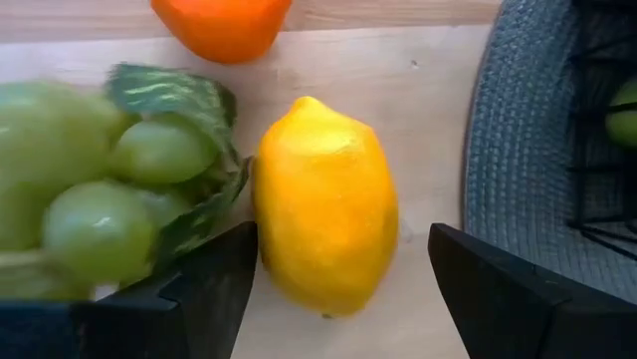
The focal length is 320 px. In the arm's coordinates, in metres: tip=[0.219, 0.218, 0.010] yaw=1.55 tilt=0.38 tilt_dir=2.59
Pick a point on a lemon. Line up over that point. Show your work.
Lemon: pixel (325, 203)
Spot straight below the gripper: (350, 238)
Offset right in the picture ≈ -0.013 m
Offset up in the picture ≈ 0.014 m
Picture right, in the arm's axes = (cos(yaw), sin(yaw)) = (cos(1.55), sin(1.55)) = (0.021, 1.000)
Picture up, in the arm's axes = (-sin(yaw), cos(yaw)) = (-1.000, 0.021)
Move = offset right × picture right + offset up × picture up = -0.013 × (0.021, 1.000) + 0.014 × (-1.000, 0.021) = (-0.014, -0.013) m
New position = tip + move = (0.219, 0.218) + (-0.014, -0.013) = (0.205, 0.205) m
Length of the move = √((-0.014)² + (-0.013)²) = 0.019 m
Lined up already (within 0.02 m)? 0.019 < 0.02, so yes
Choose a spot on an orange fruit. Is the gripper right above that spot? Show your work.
Orange fruit: pixel (221, 25)
Spot straight below the gripper: (350, 238)
Offset right in the picture ≈ -0.040 m
Offset up in the picture ≈ 0.063 m
Picture right, in the arm's axes = (cos(yaw), sin(yaw)) = (cos(1.55), sin(1.55)) = (0.021, 1.000)
Picture up, in the arm's axes = (-sin(yaw), cos(yaw)) = (-1.000, 0.021)
Move = offset right × picture right + offset up × picture up = -0.040 × (0.021, 1.000) + 0.063 × (-1.000, 0.021) = (-0.064, -0.039) m
New position = tip + move = (0.219, 0.218) + (-0.064, -0.039) = (0.155, 0.179) m
Length of the move = √((-0.064)² + (-0.039)²) = 0.075 m
Lined up (within 0.02 m)? 0.075 ≥ 0.02, so no
